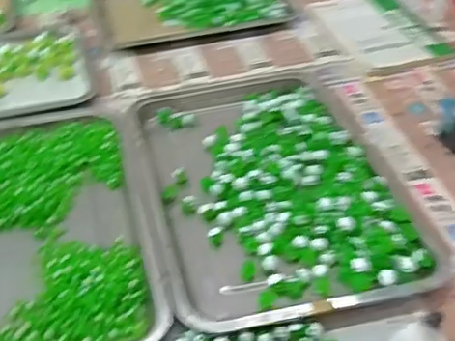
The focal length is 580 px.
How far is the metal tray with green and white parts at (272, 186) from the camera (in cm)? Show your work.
Endpoints: (175, 302), (448, 248)
Physical size ≈ 31.2 cm
Size in pixels = √((448 - 175)² + (302 - 248)²) = 278 px
Depth = focal length · physical size / size in pixels = 580 · 31.2 / 278 = 65.1 cm
